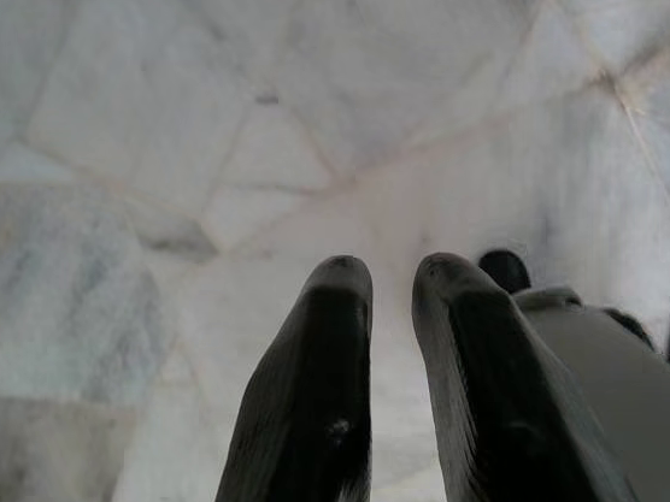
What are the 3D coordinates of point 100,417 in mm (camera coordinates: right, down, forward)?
(-368, 262, 787)

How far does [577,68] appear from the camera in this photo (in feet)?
2.115

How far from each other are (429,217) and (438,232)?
0.082 feet

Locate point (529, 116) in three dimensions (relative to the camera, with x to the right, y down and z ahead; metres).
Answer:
(0.268, -0.186, 0.655)

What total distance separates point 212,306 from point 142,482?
302mm

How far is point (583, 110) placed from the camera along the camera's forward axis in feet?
2.109

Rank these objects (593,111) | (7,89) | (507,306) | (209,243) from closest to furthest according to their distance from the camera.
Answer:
(507,306), (593,111), (209,243), (7,89)

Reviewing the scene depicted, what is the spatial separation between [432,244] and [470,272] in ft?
1.952

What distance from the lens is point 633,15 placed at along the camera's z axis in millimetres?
634

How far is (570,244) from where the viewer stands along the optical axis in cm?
64.4

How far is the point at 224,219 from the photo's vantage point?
73.5cm

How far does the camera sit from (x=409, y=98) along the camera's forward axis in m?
0.684

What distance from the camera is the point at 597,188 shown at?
63.9cm

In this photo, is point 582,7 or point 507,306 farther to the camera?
point 582,7

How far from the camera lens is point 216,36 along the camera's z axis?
74.1 cm

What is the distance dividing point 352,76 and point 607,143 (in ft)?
1.201

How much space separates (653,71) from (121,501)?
1011 millimetres

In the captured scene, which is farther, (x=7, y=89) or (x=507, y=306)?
(x=7, y=89)

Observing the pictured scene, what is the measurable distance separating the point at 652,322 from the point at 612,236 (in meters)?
0.124

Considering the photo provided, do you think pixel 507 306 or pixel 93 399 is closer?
pixel 507 306

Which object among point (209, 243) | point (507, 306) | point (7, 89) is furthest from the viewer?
point (7, 89)

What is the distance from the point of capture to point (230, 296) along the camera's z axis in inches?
28.99

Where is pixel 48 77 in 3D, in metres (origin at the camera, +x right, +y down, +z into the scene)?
(-0.493, -0.300, 0.849)
